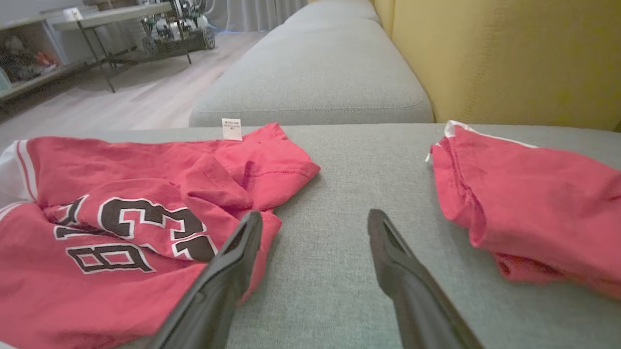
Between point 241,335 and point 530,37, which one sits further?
point 530,37

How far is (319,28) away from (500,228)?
1091mm

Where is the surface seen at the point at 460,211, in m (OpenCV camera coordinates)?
(0.102, 0.025, 0.181)

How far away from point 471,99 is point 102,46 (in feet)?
9.074

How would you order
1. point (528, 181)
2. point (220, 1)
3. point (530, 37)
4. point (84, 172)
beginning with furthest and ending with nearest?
point (220, 1) → point (530, 37) → point (84, 172) → point (528, 181)

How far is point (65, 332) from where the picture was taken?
0.155m

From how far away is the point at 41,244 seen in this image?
198mm

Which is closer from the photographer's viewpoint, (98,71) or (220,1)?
(98,71)

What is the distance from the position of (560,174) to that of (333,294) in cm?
20.2

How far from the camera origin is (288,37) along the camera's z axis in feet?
3.145

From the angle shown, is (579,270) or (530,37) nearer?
(579,270)

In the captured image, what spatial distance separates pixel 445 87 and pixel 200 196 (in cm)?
50.8

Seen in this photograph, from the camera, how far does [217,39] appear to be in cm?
294.0

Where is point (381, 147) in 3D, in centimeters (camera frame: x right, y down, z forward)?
(8.5, -3.2, 32.3)

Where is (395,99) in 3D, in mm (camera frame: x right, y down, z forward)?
(171, -150, 537)

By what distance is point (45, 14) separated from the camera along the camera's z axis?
1.714 m

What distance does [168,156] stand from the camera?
11.95 inches

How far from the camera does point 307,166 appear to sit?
10.31 inches

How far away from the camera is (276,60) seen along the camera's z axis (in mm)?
728

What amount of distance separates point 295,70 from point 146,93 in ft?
4.943

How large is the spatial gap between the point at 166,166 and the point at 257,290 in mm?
185

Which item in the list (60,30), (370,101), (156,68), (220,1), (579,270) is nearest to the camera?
(579,270)

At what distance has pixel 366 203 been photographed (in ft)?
0.799
